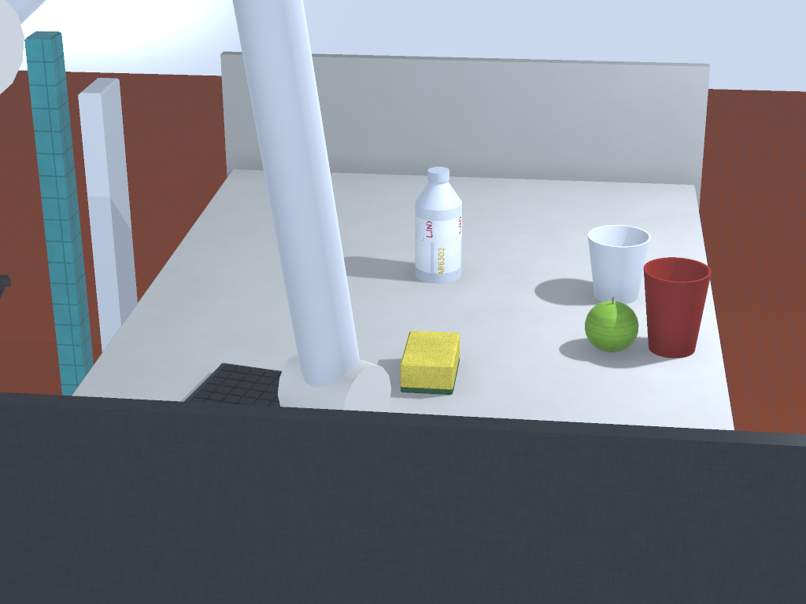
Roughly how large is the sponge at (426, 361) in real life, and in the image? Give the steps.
Actual size ≈ 6.9 cm
Opposite edges: (401, 361), (458, 363)
Size in pixels = √((458 - 401)² + (363 - 361)²) = 57 px
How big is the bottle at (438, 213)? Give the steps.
Actual size ≈ 16.4 cm
Opposite edges: (438, 167), (438, 282)
Size in pixels = 282 - 167 = 115 px
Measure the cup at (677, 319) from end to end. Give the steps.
Actual size ≈ 12.9 cm
Opposite edges: (677, 257), (677, 358)
Size in pixels = 358 - 257 = 101 px
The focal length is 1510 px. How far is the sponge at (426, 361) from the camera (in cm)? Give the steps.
Depth = focal length × actual size / size in pixels = 1510 × 6.9 / 57 = 182.8 cm
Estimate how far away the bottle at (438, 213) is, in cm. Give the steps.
Depth = focal length × actual size / size in pixels = 1510 × 16.4 / 115 = 215.3 cm
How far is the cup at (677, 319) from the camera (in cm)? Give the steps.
Depth = focal length × actual size / size in pixels = 1510 × 12.9 / 101 = 192.9 cm
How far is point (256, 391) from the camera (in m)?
1.789
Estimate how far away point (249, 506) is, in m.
1.233
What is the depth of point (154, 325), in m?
2.004
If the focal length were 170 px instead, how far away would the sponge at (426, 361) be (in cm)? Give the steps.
Depth = focal length × actual size / size in pixels = 170 × 6.9 / 57 = 20.6 cm
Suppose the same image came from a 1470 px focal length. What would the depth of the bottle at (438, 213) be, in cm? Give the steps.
Depth = focal length × actual size / size in pixels = 1470 × 16.4 / 115 = 209.6 cm
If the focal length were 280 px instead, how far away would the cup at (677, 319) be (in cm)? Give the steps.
Depth = focal length × actual size / size in pixels = 280 × 12.9 / 101 = 35.8 cm
